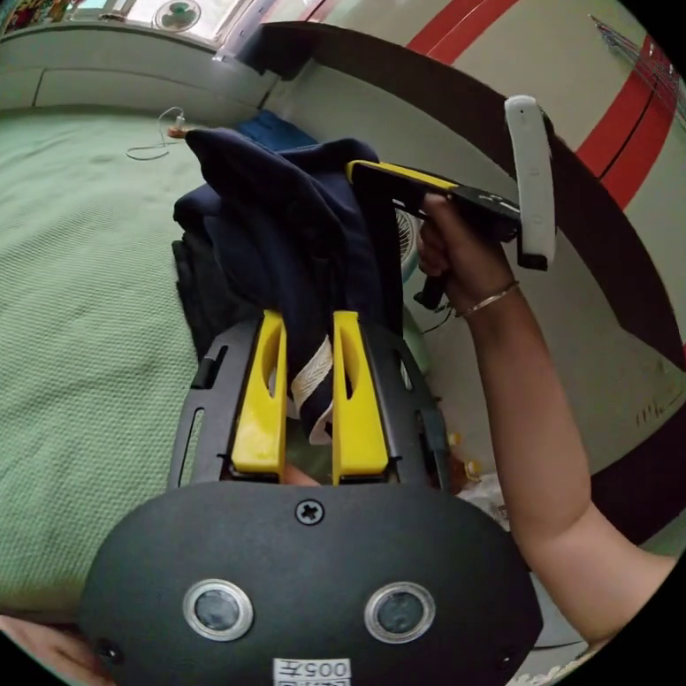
| the point at (142,289) distance from viewpoint | 30.6 centimeters. |
| distance the point at (169,140) to the point at (184,243) | 76.1 centimeters. |
| farther from camera (the point at (399,487) vs the point at (472,181)) | The point at (472,181). |
| distance camera to the point at (137,168) | 42.9 centimeters. |
